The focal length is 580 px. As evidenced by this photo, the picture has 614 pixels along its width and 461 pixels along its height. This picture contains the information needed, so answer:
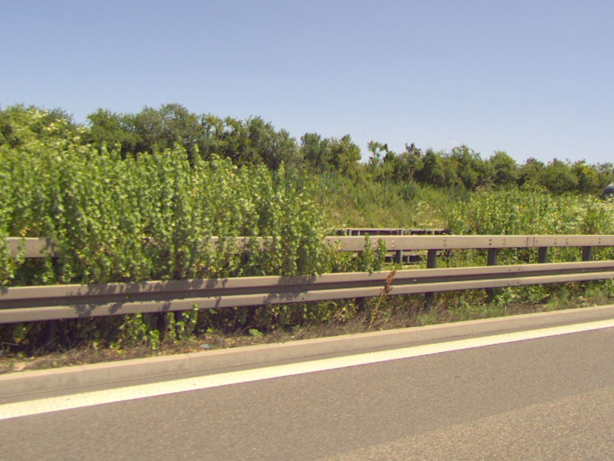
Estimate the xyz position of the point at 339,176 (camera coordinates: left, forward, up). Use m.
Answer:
(-2.20, 41.60, 3.73)

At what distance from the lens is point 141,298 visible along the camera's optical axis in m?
5.67

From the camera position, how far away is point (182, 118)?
33077 millimetres

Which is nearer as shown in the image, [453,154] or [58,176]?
[58,176]

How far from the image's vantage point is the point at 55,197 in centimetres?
537

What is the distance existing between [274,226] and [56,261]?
2.48 metres

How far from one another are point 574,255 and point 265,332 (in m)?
8.17

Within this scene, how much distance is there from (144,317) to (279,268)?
165 cm

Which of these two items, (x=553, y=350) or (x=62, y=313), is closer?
(x=62, y=313)

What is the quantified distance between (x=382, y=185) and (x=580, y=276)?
33.0 metres

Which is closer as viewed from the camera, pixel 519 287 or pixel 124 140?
pixel 519 287

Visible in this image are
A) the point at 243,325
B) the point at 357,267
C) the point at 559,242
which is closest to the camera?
the point at 243,325

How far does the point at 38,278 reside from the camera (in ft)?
17.1

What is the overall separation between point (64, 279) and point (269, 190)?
2.49 meters

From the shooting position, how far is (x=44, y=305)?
5045mm

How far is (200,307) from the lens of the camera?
6610 mm

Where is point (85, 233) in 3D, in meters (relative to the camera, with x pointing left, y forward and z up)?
(2.06, 5.21, -0.03)

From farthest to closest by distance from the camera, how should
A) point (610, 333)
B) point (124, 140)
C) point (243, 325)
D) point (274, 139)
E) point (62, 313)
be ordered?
1. point (274, 139)
2. point (124, 140)
3. point (610, 333)
4. point (243, 325)
5. point (62, 313)

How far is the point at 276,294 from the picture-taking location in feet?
21.6

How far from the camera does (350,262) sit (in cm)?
793

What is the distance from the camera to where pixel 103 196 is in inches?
216

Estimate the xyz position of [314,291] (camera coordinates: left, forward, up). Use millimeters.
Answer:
(-78, 6927, -684)

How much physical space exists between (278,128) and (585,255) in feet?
96.6
